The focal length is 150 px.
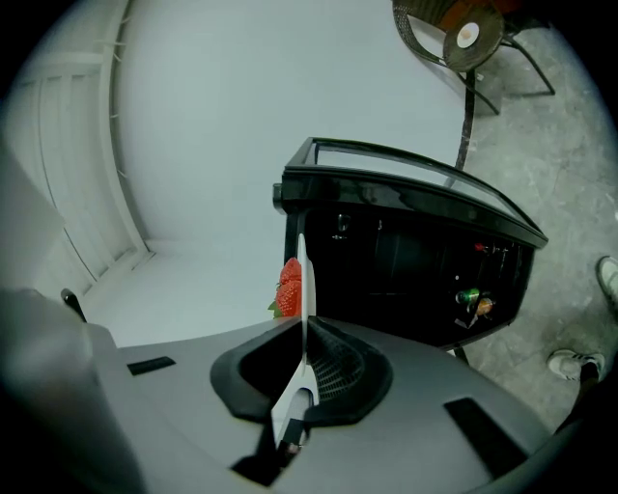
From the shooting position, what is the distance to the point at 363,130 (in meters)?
0.61

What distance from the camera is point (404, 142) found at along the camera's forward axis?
2.058ft

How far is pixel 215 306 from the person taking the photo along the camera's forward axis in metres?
0.77

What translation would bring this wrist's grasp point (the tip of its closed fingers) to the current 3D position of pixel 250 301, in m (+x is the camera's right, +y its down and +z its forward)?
(-0.356, 0.288, 0.721)

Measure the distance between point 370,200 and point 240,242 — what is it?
3.551ft

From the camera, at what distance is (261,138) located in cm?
69.5

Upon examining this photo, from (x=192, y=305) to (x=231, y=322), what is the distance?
317 mm

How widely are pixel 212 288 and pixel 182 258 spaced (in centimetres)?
57.7

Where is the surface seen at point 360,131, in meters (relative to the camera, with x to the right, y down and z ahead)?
(0.261, -0.589, 0.618)

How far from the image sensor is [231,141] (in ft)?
2.26

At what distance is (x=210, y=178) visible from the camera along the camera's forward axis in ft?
2.64

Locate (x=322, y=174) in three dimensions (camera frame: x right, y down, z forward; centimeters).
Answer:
(1.6, -9.2, 17.6)

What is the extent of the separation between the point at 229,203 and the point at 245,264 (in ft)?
1.56

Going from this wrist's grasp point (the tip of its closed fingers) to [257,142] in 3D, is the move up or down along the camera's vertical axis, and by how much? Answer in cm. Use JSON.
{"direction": "up", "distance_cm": 64.5}

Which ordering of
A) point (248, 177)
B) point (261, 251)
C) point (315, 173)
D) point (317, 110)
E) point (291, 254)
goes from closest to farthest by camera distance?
point (315, 173), point (291, 254), point (317, 110), point (248, 177), point (261, 251)

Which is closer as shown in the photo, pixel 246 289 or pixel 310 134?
pixel 310 134

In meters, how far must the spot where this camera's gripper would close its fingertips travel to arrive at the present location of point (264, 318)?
0.77

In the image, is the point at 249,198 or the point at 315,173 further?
the point at 249,198

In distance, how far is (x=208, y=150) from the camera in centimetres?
70.5

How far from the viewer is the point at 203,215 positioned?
94.3 cm

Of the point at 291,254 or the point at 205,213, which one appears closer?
the point at 291,254

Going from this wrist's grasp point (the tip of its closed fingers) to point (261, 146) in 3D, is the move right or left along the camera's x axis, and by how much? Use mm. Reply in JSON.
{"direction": "left", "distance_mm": 272}

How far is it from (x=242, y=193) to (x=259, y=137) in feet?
1.18

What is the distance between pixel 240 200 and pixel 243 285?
1.871ft

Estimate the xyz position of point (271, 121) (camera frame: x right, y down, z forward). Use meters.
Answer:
(-0.209, -0.686, 0.645)

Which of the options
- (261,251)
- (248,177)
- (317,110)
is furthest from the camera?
(261,251)

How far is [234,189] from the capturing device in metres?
0.85
